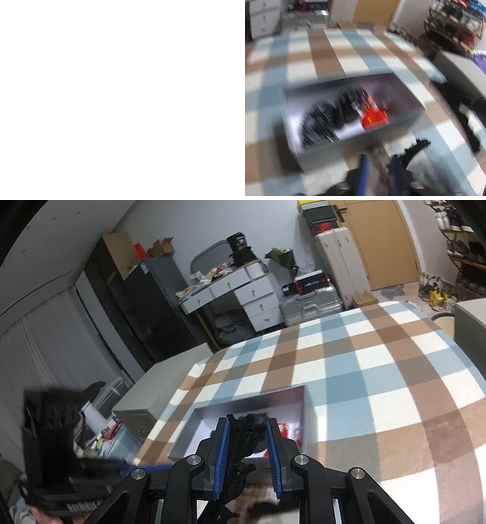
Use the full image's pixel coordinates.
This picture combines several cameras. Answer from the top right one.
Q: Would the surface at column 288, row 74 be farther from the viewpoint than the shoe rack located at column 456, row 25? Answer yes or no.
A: no
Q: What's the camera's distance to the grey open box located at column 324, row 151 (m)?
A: 0.127 meters
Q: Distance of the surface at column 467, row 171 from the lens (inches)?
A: 7.7 inches
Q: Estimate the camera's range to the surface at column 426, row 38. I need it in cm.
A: 151.7 centimeters
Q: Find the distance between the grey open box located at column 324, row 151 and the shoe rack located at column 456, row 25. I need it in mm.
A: 1687 millimeters
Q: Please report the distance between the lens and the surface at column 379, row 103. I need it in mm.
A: 265 millimeters
